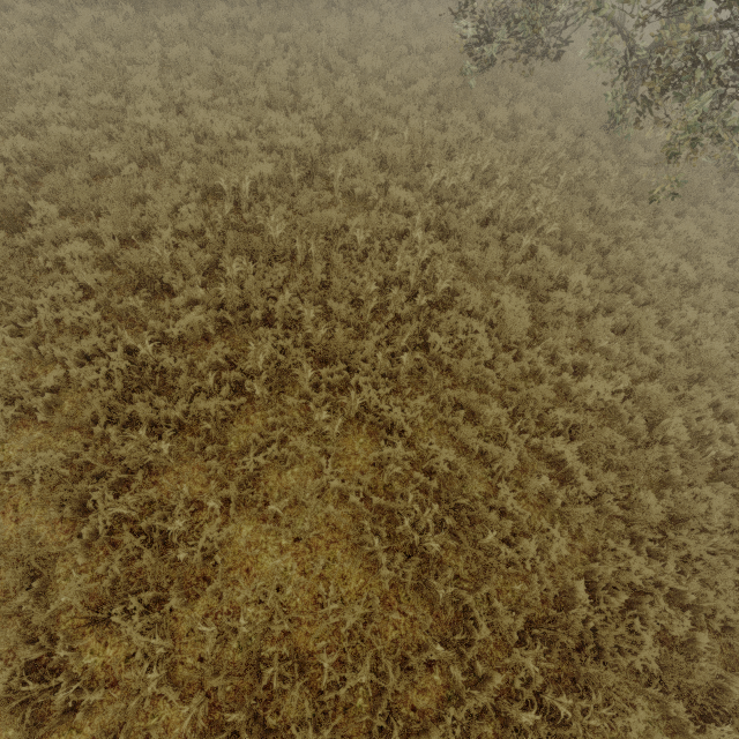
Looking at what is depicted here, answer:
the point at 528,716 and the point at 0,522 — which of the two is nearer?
the point at 528,716

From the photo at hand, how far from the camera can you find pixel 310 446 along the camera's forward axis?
221 inches

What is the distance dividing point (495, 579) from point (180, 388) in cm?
515

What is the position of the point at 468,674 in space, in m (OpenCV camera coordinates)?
(1.19, 3.69, 4.47)

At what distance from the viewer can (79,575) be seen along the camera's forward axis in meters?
4.43

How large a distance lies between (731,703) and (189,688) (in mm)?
6257

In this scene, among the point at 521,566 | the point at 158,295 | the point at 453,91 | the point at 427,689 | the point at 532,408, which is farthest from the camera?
the point at 453,91

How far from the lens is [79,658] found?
4.02 meters

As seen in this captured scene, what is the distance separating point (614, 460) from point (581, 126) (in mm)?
11203

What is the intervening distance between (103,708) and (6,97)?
11.9m

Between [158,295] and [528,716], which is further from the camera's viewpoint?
[158,295]

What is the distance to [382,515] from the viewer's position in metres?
5.25

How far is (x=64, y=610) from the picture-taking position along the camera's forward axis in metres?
4.25

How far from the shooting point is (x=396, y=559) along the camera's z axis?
4.76 metres

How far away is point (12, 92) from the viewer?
8156 millimetres

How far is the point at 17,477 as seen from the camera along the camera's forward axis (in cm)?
466

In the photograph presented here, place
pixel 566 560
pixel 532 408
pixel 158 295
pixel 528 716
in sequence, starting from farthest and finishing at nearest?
pixel 158 295 > pixel 532 408 > pixel 566 560 > pixel 528 716

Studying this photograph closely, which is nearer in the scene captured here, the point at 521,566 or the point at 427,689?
the point at 427,689

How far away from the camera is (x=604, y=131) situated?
1130cm

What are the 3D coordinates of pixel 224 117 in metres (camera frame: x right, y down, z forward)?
(-3.52, -6.13, 8.98)

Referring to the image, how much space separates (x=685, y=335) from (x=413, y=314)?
19.6ft

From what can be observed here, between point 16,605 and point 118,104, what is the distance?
33.3ft

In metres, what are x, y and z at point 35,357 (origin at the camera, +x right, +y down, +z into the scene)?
(-4.95, -0.18, 5.47)
